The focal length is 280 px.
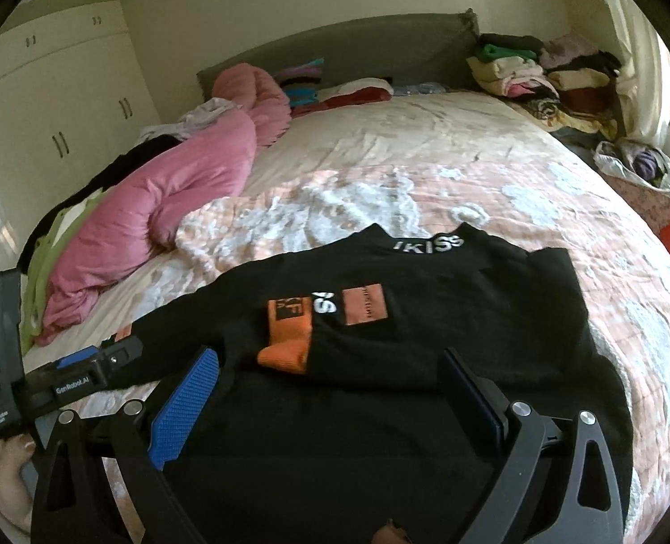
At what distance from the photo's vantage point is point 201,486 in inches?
6.05

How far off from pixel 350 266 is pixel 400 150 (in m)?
0.475

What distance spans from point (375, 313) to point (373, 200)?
9.97 inches

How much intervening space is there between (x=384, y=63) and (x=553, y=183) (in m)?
1.546

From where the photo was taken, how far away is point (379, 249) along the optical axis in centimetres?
34.1

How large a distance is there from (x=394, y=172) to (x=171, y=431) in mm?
577

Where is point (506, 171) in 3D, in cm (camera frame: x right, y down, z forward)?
(36.7, -21.4, 47.6)

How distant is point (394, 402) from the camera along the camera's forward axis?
0.203 metres

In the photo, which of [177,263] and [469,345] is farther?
[177,263]

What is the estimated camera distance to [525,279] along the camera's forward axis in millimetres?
245

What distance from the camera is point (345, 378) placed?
0.219m

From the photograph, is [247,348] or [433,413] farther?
[247,348]

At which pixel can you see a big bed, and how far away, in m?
(441, 129), 0.748 m

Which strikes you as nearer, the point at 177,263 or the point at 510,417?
the point at 510,417

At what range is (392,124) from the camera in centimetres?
89.3

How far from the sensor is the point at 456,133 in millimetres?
702

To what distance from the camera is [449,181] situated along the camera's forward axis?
47.6cm

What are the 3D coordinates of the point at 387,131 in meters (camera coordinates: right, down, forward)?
(0.176, -0.470, 0.822)
